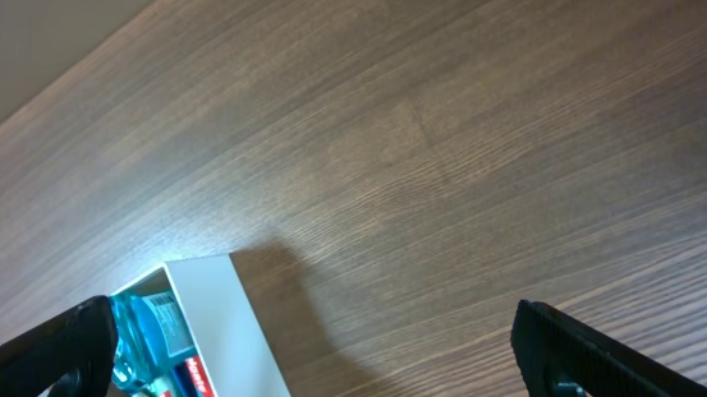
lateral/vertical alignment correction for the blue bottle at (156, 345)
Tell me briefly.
I'd say 5.4 inches left and 7.9 inches down.

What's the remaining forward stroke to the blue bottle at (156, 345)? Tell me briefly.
6.8 inches in the pointing direction.

